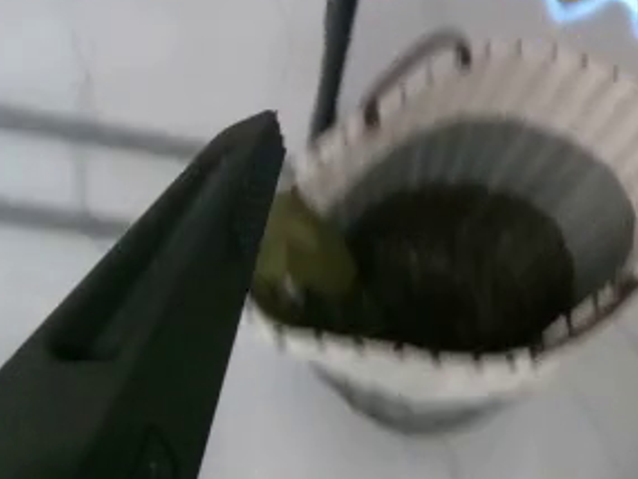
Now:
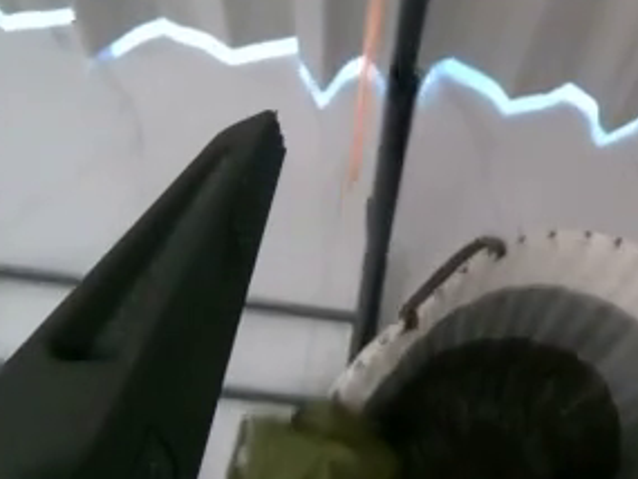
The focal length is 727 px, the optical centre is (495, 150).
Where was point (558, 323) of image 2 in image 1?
[515, 164]
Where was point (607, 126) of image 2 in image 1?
[564, 3]
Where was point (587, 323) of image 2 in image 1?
[546, 163]
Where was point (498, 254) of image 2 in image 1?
[462, 60]
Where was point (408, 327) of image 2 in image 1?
[369, 126]
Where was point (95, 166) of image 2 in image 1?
[19, 6]
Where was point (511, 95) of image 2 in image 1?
out of view
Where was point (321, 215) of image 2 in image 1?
[267, 70]
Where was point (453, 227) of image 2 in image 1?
hidden
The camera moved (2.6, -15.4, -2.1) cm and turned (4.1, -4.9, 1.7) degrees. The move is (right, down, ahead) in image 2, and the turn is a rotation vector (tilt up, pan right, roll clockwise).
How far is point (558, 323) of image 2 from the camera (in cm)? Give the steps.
In image 1: (515, 164)
Lens distortion: small
Corrected for the turn = (515, 164) rotated by (-4.1, 4.9, -1.7) degrees = (579, 215)
Disparity in y = 215 − 323 = -108 px
Pixels from centre = 215 − 150 = 65 px
Depth = (focal length × move down − pixels from centre × move ahead) / disparity = (727 × (-15.4) − 65 × (-2.1)) / (-108) = (-11195.8 − (-136.5)) / (-108) = -11059.3 / (-108) = 102.4 cm
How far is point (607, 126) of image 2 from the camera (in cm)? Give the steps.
In image 1: (564, 3)
Lens distortion: small
Corrected for the turn = (564, 3) rotated by (-4.1, 4.9, -1.7) degrees = (623, 52)
Disparity in y = 52 − 126 = -74 px
Pixels from centre = 52 − 150 = -98 px
Depth = (focal length × move down − pixels from centre × move ahead) / disparity = (727 × (-15.4) − (-98) × (-2.1)) / (-74) = (-11195.8 − 205.8) / (-74) = -11401.6 / (-74) = 154.1 cm
